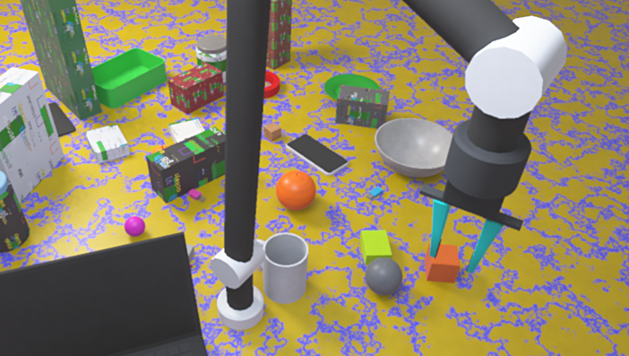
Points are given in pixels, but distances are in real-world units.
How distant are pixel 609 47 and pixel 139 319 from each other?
1.653 m

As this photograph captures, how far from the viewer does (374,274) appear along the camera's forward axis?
3.189 ft

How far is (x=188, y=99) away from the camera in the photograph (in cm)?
138.0

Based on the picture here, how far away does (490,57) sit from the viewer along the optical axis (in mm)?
430

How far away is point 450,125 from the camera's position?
142.6cm

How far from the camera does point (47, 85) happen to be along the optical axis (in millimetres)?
1439

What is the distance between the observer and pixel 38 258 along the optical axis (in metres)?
1.024

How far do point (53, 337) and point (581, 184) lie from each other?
1.116m

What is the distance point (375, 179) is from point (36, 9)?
2.793ft

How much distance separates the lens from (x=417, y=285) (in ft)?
3.378

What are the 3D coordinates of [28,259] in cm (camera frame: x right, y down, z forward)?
(-53.4, 15.2, 102.1)

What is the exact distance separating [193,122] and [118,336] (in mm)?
611

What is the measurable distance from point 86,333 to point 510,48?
2.376 feet

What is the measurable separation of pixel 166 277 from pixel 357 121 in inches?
27.70

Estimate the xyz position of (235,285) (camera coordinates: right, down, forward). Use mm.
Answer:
(-122, 166, 854)

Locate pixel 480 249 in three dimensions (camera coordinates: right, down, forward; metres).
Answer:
(0.170, 0.074, 0.576)

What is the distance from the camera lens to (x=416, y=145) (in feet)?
4.380

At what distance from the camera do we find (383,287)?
96.8 cm
